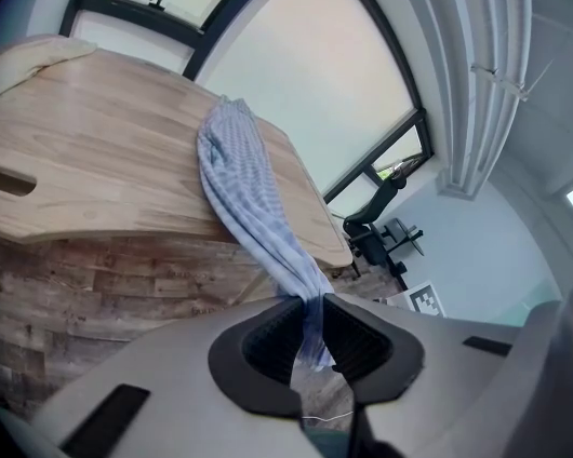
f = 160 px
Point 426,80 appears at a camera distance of 27 inches.
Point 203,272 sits 35 inches from the camera.
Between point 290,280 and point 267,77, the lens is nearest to point 290,280.
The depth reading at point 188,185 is 10 inches.
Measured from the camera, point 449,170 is 66 inches away.
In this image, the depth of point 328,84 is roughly 35 inches.
